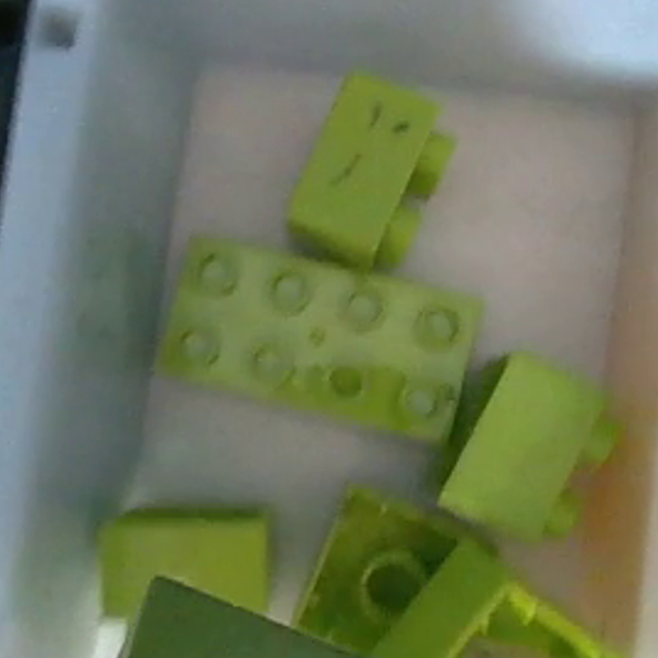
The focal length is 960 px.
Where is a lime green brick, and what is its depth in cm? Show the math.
Pixel: (268, 325)
Edges: (175, 299), (465, 372)
Apparent size = √((465 − 175)² + (372 − 299)²) = 299 px
Physical size ≈ 6.3 cm
Distance from the camera = focal length × physical size ÷ apparent size = 960 × 6.3 ÷ 299 = 20.2 cm
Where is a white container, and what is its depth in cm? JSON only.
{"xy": [639, 33], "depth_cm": 17.0}
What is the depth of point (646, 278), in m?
0.184
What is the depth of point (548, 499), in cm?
17.4
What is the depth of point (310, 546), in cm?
21.0
